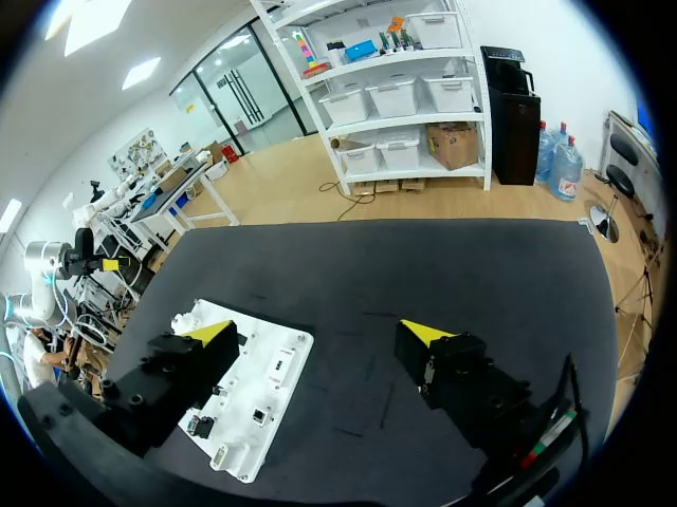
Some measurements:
* **pixel [482, 135] distance to camera:** 98.1cm
* **sensor-to-pixel [482, 284] distance:** 24.1cm
* **range to pixel [316, 334]:** 29.4cm
* **range to pixel [368, 161]:** 144.9cm
* **shallower of pixel [305, 151] and pixel [499, 266]:** Pixel [499, 266]
* **point-to-point distance pixel [305, 151]–pixel [314, 286]:** 265.7cm
* **pixel [314, 286] camera distance:** 35.2cm
